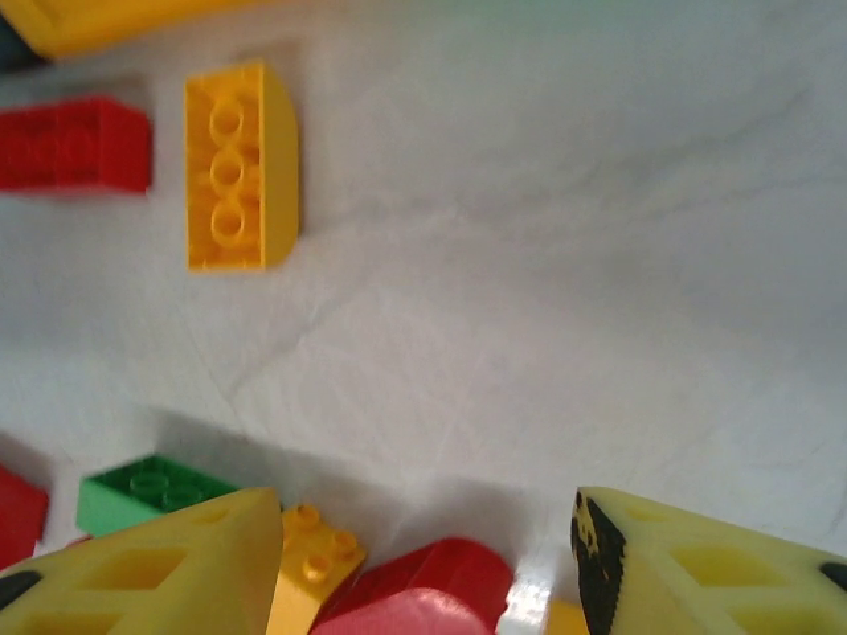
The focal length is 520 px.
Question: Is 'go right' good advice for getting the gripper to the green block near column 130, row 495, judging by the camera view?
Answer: no

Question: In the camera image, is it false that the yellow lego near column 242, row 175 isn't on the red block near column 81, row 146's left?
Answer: no

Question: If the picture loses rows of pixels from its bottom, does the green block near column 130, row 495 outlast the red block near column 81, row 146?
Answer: no

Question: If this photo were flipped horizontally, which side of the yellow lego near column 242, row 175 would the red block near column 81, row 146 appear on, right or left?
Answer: right

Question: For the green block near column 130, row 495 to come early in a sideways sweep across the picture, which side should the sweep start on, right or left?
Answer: left

